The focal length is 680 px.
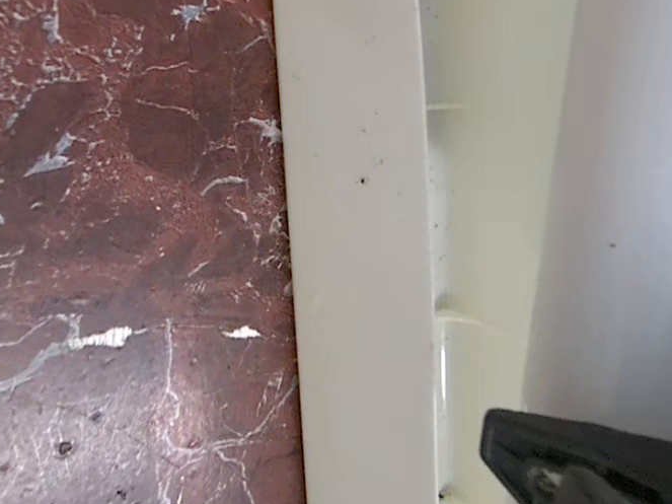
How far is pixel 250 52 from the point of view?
0.728 feet

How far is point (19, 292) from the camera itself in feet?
0.617

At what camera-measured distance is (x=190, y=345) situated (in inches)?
9.19

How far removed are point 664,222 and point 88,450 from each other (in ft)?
0.557

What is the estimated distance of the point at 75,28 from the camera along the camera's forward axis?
0.179m

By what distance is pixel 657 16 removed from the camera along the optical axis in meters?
0.147

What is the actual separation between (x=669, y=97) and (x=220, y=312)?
0.485ft

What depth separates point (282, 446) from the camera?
274 millimetres

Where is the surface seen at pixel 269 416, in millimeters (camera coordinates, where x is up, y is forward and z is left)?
(-54, 265, 27)

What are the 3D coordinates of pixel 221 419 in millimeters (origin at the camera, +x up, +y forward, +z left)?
(-53, 250, 42)

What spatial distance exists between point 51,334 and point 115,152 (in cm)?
5.3

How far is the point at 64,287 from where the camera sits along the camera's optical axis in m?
0.197

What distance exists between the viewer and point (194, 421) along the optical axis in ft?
0.794

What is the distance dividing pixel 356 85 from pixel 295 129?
0.109ft

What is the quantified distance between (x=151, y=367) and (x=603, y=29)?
159 millimetres

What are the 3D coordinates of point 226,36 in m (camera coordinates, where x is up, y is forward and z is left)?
(0.066, 0.214, 0.036)

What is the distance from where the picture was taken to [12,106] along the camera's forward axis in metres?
0.173
